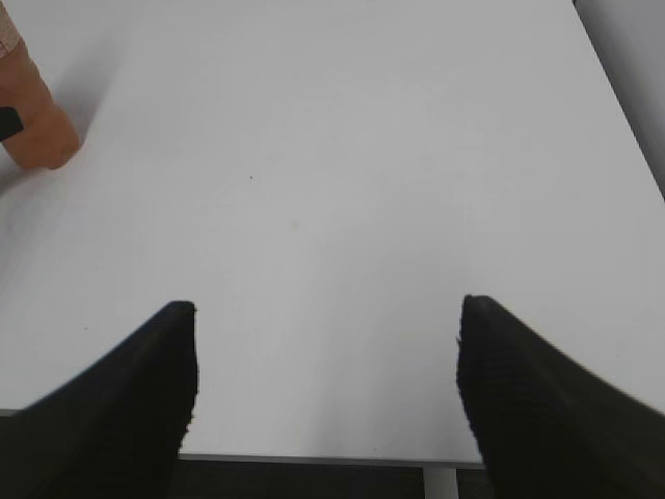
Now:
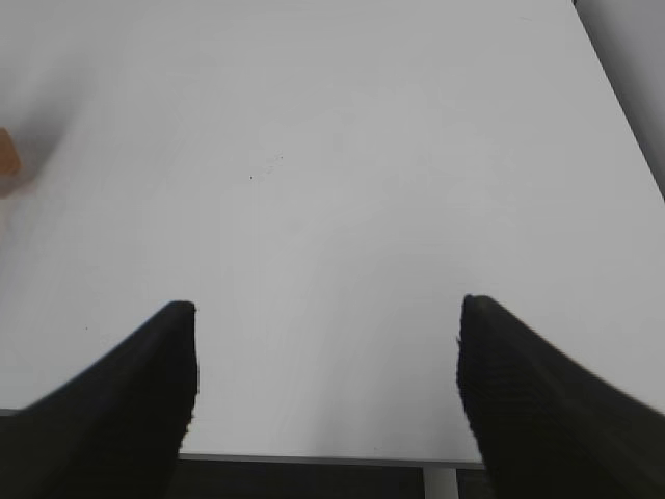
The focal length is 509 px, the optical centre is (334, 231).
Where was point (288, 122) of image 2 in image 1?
[288, 122]
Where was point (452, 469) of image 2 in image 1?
[452, 469]
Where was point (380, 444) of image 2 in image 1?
[380, 444]
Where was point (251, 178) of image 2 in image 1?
[252, 178]
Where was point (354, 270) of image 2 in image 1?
[354, 271]
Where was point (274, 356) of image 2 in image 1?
[275, 356]
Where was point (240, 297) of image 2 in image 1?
[240, 298]
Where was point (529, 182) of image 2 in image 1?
[529, 182]
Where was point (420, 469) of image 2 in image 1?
[420, 469]
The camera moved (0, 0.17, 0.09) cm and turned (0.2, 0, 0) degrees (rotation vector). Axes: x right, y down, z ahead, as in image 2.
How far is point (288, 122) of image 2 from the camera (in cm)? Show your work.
Same point in image 1: (288, 122)
Lens distortion: small
With the camera's turn undone = (288, 122) rotated by (-0.2, 0, 0) degrees = (288, 124)
Parallax in y = 124 - 122 = 2 px, too small to triangulate
Depth by eye ≈ 51.7 cm
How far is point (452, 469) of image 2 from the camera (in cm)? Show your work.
Same point in image 1: (452, 469)
Lens distortion: small
With the camera's turn undone = (452, 469) rotated by (-0.2, 0, 0) degrees = (452, 471)
Parallax in y = 471 - 469 = 2 px, too small to triangulate
Depth by eye ≈ 34.1 cm
